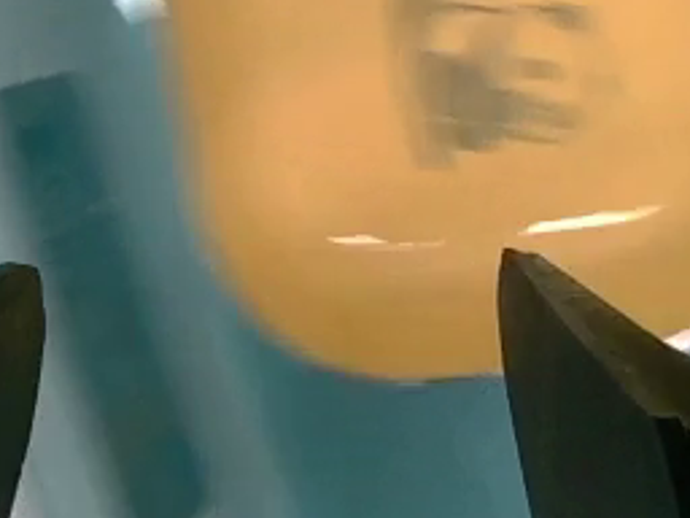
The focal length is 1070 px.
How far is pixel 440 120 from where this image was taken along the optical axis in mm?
257

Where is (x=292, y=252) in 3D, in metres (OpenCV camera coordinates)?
(-0.013, -0.002, 0.258)

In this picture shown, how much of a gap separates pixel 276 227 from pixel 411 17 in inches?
2.37

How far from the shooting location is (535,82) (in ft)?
0.834

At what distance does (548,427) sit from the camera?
12.5cm

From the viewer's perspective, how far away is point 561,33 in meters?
0.251

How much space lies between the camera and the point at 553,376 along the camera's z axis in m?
0.123

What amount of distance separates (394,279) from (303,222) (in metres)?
0.026

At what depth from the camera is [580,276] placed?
254mm

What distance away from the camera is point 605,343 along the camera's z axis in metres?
0.108

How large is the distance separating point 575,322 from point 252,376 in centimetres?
21.4

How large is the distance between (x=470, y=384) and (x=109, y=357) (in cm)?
10.5

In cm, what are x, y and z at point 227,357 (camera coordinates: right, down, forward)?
(-3.5, 2.9, 32.1)

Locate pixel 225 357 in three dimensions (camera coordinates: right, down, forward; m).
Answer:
(-0.036, 0.029, 0.321)

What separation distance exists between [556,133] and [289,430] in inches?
4.93

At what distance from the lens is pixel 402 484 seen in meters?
0.323

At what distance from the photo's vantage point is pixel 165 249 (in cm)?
31.6
